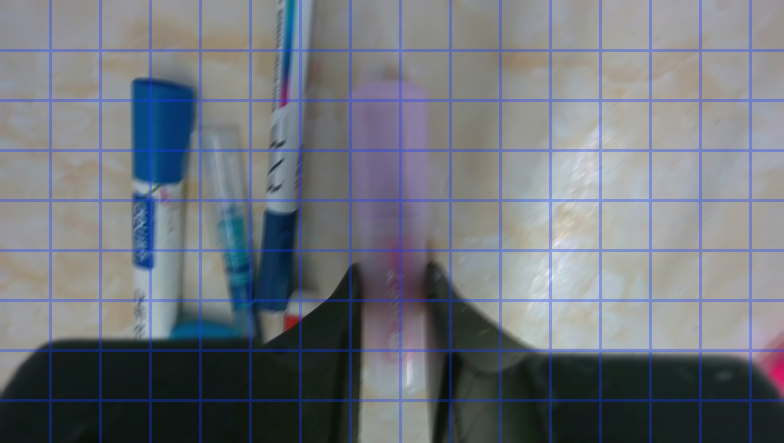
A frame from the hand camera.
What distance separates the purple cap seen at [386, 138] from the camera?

Approximately 11.6 centimeters.

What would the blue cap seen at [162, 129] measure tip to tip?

Around 3.2 centimeters long.

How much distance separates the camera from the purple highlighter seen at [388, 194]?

Maybe 12.3 centimeters.

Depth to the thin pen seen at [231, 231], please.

Roughly 14.0 centimeters from the viewpoint.

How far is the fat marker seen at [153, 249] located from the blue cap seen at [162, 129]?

That's roughly 4.2 centimeters.

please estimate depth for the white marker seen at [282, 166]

Looks like 12.9 centimeters.

